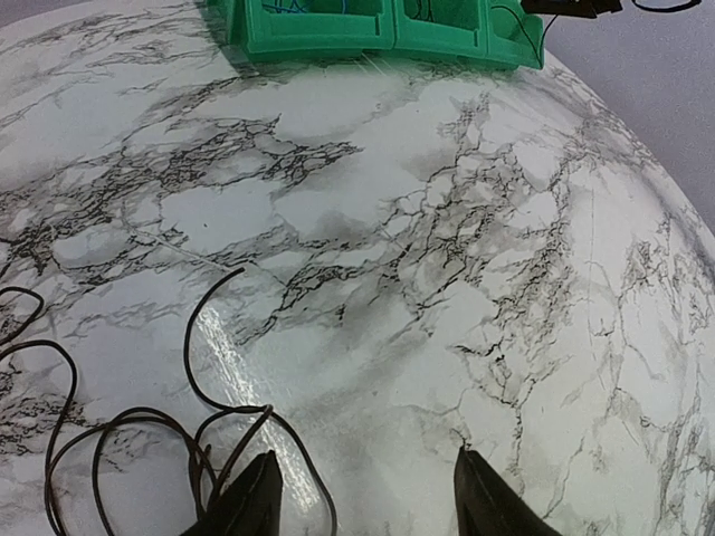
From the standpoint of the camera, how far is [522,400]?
0.173 metres

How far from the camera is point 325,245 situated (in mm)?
183

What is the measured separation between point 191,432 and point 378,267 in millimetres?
114

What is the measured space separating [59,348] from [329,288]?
0.123m

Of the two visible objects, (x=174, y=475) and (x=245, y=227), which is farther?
(x=245, y=227)

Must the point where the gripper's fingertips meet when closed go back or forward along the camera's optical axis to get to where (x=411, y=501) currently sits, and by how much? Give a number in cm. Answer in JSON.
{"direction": "forward", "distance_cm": 4.0}

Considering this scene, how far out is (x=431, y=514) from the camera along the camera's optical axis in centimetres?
13.3

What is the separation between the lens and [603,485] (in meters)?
0.160

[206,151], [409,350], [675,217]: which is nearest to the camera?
[409,350]

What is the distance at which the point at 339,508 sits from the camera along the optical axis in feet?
0.409

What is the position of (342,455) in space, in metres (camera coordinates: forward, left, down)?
(0.136, 0.009, 0.070)

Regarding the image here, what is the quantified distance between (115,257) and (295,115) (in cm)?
14.3

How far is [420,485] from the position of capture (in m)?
0.138

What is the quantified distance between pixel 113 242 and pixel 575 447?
0.837 feet

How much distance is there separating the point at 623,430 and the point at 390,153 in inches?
9.15

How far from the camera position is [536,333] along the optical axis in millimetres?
198

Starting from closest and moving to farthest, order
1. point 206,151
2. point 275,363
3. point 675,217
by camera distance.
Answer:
point 275,363
point 206,151
point 675,217

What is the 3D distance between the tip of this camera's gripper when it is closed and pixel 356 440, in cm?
5.0

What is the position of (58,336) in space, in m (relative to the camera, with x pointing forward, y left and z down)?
(0.119, 0.127, 0.025)

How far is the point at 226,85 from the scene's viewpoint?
22.4 cm

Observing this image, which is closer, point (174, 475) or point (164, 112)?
point (174, 475)

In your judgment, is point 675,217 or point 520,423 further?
point 675,217

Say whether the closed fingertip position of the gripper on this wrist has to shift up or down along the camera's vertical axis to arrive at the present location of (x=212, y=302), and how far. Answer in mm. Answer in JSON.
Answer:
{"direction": "up", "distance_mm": 42}

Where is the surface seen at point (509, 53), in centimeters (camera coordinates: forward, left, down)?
(34.4, -15.9, -24.4)

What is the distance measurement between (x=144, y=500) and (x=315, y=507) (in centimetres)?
6.4

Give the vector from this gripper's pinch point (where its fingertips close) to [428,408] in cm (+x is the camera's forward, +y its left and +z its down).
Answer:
(6.4, -2.7, 0.5)

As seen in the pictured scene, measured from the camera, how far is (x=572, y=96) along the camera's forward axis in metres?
0.451
